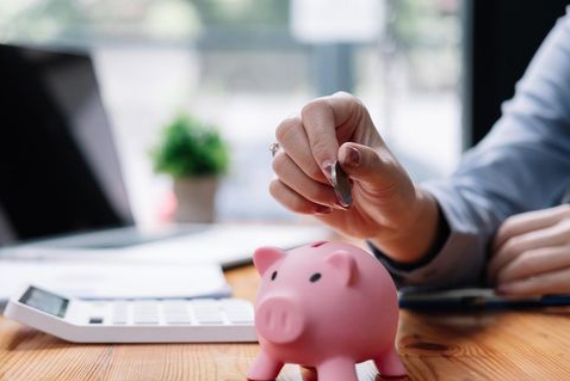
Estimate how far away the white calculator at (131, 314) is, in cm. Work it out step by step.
Opposite edges: (4, 311), (254, 326)
True size ≈ 18.5 cm
Size in pixels = √((254 − 4)² + (326 − 311)²) = 250 px
Focal length ≈ 830 px
Distance from the camera = focal length × true size ÷ size in pixels = 830 × 18.5 ÷ 250 = 61.4 cm
